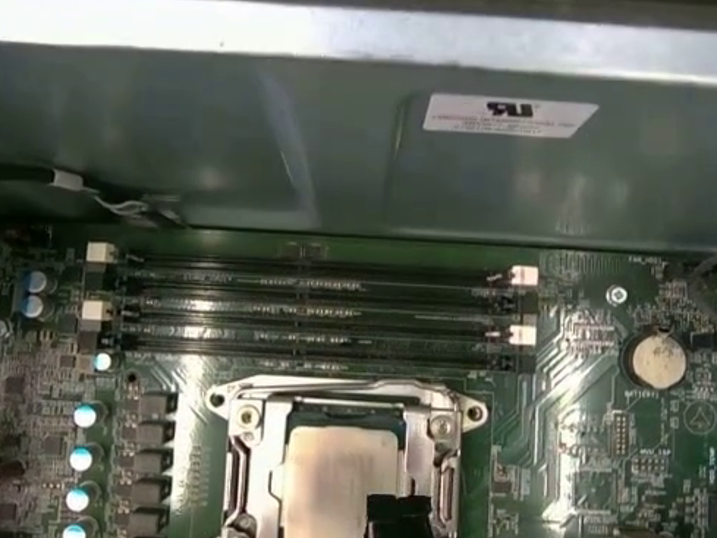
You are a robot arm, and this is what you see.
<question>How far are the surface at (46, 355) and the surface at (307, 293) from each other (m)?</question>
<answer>approx. 0.099 m</answer>
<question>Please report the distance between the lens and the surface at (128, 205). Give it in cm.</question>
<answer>approx. 19.9 cm</answer>
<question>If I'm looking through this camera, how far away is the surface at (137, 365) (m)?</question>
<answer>approx. 0.212 m</answer>
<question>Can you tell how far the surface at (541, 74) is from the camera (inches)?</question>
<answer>approx. 2.8 in</answer>
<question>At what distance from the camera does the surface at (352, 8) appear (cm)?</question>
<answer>approx. 7.2 cm</answer>
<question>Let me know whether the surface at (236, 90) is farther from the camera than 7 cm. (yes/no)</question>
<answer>yes</answer>
